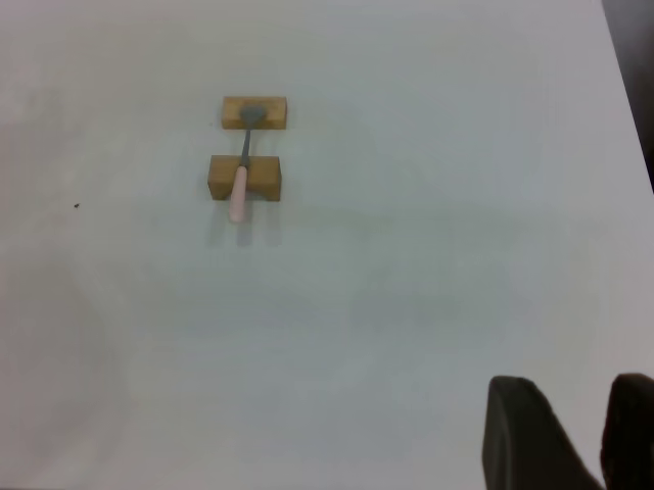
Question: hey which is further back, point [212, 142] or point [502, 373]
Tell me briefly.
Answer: Checking point [212, 142] against point [502, 373], the farther from the camera turns out to be point [212, 142].

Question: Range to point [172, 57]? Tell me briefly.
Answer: Looking through the camera, point [172, 57] is about 65.1 cm away.

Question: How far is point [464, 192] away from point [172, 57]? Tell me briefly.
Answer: The straight-line distance between point [464, 192] and point [172, 57] is 33.2 cm.

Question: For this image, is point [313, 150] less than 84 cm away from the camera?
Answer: Yes

